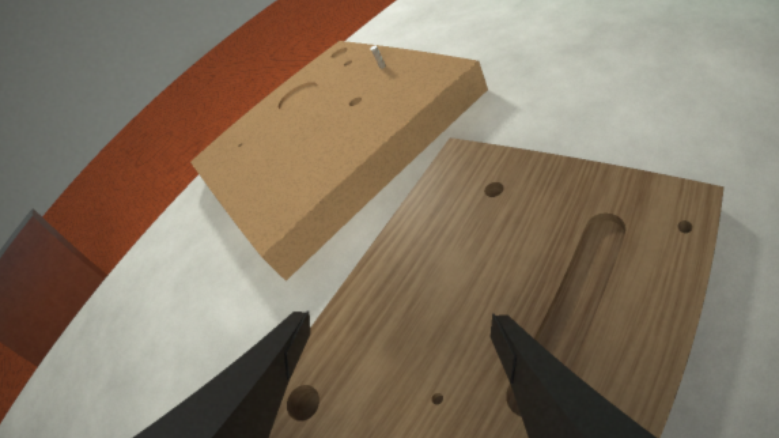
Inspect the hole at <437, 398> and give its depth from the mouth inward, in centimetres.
0.4
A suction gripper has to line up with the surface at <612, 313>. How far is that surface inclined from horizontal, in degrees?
0
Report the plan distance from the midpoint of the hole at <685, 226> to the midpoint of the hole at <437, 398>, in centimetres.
12.0
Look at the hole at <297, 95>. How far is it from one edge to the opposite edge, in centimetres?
3.8
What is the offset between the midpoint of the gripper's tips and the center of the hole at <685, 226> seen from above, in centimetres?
11.6
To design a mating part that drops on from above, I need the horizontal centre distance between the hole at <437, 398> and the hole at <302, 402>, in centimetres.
5.9
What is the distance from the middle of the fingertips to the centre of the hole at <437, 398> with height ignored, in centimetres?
1.6
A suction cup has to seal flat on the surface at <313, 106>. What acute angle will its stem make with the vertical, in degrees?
1
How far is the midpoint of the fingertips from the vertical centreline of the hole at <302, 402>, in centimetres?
5.8
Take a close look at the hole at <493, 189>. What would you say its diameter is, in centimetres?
1.0
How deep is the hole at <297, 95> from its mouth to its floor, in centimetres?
0.3
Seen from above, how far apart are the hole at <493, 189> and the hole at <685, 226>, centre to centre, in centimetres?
9.2
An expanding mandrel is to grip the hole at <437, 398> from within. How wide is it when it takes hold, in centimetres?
0.5
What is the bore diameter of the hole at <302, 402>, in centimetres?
1.7
